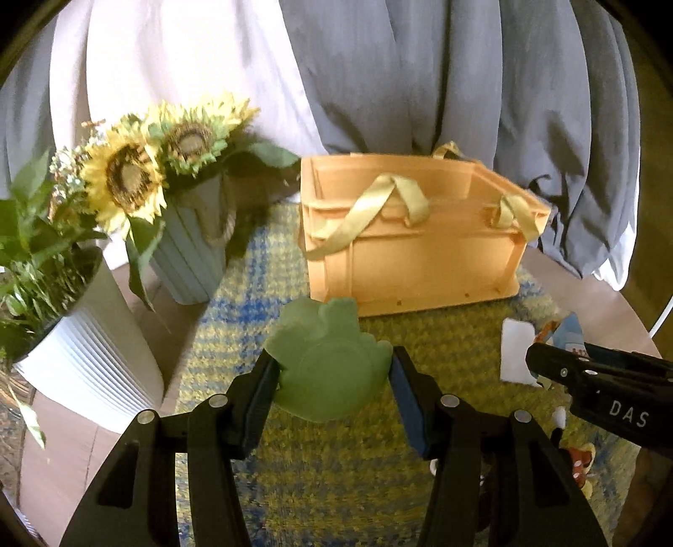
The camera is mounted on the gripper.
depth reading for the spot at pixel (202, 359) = 0.25 metres
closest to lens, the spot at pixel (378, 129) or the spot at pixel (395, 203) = the spot at pixel (395, 203)
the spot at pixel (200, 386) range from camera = 0.22 metres
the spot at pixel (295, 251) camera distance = 0.39 metres
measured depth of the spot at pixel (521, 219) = 0.21 metres
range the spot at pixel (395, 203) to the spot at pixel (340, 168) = 0.18 metres
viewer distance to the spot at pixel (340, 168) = 0.34 metres
